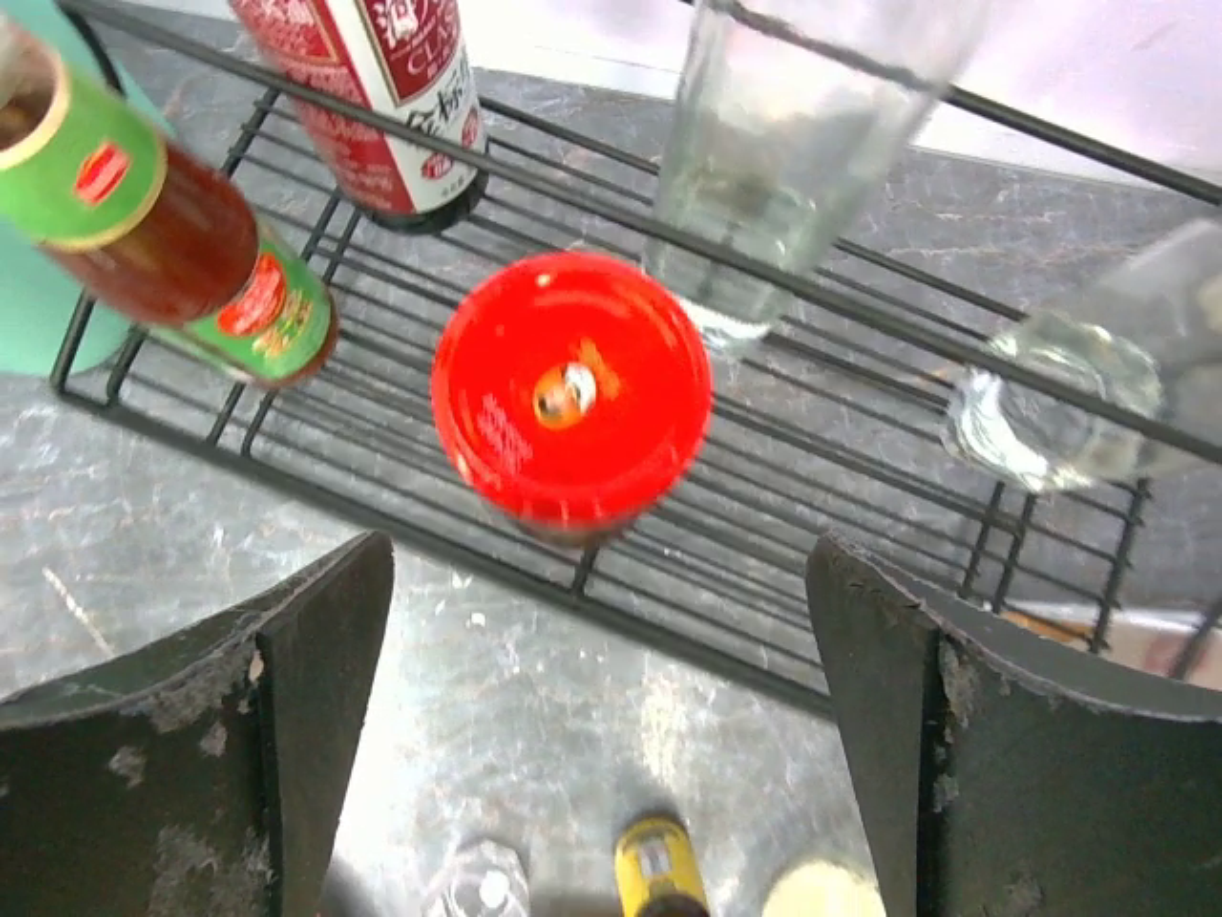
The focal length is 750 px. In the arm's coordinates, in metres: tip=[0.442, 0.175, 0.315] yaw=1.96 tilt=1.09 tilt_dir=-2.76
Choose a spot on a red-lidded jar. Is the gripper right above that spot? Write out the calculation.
Red-lidded jar: pixel (569, 367)
Going straight down, the gripper lands at: (588, 593)
Error right in the picture ≈ -0.006 m
Error up in the picture ≈ 0.044 m
Picture right, in the arm's axes = (cos(yaw), sin(yaw)) = (cos(1.96), sin(1.96)) = (-0.379, 0.925)
Picture up, in the arm's axes = (-sin(yaw), cos(yaw)) = (-0.925, -0.379)
Move = error right × picture right + error up × picture up = -0.006 × (-0.379, 0.925) + 0.044 × (-0.925, -0.379) = (-0.038, -0.022) m
New position = tip + move = (0.442, 0.175) + (-0.038, -0.022) = (0.404, 0.153) m
Distance to move = √((-0.038)² + (-0.022)²) = 0.044 m
Lined up (within 0.02 m)? 0.044 ≥ 0.02, so no
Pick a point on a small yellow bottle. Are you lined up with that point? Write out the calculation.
Small yellow bottle: pixel (659, 883)
Going straight down, the gripper lands at: (588, 593)
Error right in the picture ≈ 0.031 m
Error up in the picture ≈ -0.132 m
Picture right, in the arm's axes = (cos(yaw), sin(yaw)) = (cos(1.96), sin(1.96)) = (-0.379, 0.925)
Picture up, in the arm's axes = (-sin(yaw), cos(yaw)) = (-0.925, -0.379)
Move = error right × picture right + error up × picture up = 0.031 × (-0.379, 0.925) + (-0.132) × (-0.925, -0.379) = (0.110, 0.079) m
New position = tip + move = (0.442, 0.175) + (0.110, 0.079) = (0.552, 0.254) m
Distance to move = √(0.110² + 0.079²) = 0.135 m
Lined up (within 0.02 m)? 0.135 ≥ 0.02, so no
